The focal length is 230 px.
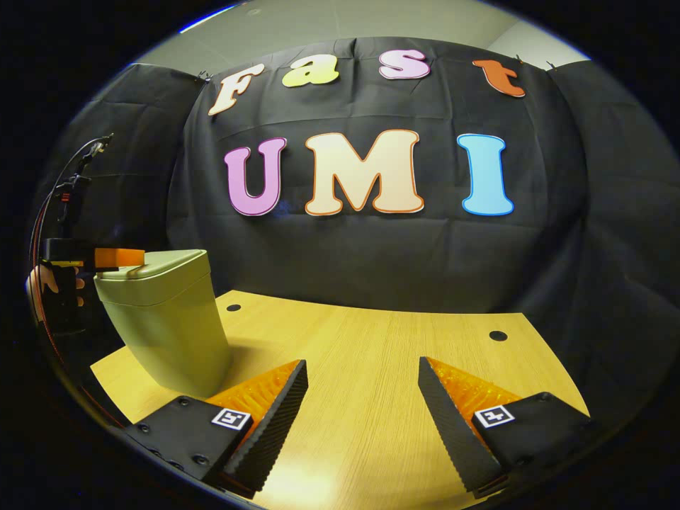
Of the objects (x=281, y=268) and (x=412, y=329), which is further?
(x=281, y=268)

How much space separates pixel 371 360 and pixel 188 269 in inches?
16.16

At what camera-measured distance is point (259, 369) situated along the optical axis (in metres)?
0.395

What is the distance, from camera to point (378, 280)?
67.5cm

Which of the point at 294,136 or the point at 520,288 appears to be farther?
the point at 294,136

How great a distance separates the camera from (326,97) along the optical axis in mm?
611

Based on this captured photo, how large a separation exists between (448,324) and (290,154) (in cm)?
77.1

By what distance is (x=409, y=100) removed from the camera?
548 mm

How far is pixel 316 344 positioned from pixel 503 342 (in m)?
0.470

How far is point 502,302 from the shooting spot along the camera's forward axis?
574 millimetres

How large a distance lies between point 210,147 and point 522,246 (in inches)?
48.70

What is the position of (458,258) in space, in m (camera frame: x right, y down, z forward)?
(0.343, 0.011, 0.588)

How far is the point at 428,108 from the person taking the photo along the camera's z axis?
537 millimetres

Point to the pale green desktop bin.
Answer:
(162, 326)

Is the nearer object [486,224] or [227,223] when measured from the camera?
[486,224]

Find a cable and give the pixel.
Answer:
(55,189)

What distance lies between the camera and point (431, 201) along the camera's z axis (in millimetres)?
583

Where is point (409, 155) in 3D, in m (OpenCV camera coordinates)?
(0.196, -0.334, 0.578)

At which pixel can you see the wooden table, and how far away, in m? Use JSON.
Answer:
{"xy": [372, 333], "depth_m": 0.536}

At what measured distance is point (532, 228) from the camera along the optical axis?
0.496 m
